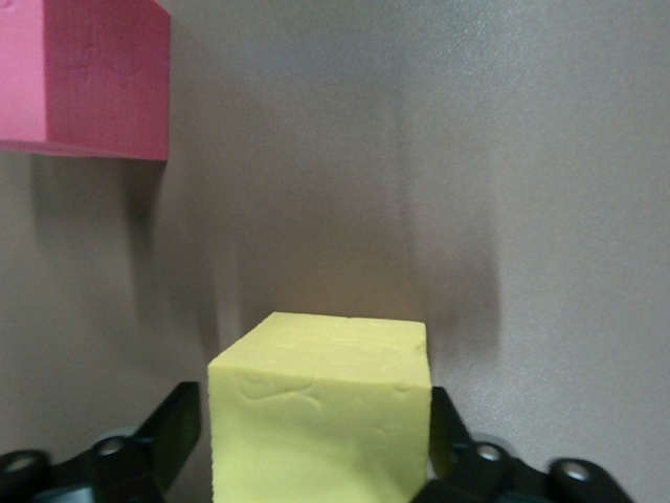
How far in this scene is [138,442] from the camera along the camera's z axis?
114mm

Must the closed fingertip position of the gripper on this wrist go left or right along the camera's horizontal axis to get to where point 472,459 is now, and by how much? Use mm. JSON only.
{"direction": "right", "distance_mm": 45}

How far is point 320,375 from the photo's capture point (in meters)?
0.11

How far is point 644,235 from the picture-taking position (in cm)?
14.2

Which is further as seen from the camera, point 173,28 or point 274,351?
point 173,28

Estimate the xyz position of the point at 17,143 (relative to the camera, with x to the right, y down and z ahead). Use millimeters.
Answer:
(-94, -33, 118)

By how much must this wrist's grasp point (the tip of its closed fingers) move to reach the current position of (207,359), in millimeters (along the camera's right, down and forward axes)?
(-48, -16, 16)

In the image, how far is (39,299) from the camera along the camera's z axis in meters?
0.19

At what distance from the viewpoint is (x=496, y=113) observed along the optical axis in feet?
0.48

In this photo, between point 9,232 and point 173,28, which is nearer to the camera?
point 173,28

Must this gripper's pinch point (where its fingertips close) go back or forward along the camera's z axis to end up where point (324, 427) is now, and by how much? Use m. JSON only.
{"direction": "back", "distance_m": 0.053}

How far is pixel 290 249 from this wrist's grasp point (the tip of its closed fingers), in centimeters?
6.5

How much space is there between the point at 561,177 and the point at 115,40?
16.1 centimetres

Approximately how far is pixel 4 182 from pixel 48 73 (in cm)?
11.0

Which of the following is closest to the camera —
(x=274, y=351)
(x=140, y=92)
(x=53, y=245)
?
(x=274, y=351)

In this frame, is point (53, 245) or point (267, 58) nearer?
point (267, 58)

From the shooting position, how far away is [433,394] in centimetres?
14.3

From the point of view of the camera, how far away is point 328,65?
15.5cm

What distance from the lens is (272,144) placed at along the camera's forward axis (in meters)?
0.16

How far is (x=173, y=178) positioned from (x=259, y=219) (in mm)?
42

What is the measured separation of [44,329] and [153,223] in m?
0.08

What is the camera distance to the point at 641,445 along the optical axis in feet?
0.50

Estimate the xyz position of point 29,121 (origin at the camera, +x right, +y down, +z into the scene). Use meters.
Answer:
(-0.085, -0.037, 0.111)

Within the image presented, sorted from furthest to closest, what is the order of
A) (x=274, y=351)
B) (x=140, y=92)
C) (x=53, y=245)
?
1. (x=53, y=245)
2. (x=140, y=92)
3. (x=274, y=351)

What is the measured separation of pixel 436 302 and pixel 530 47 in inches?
3.84

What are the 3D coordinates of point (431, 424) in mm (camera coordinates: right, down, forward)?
(31, 56, 134)

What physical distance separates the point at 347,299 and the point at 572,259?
86 mm
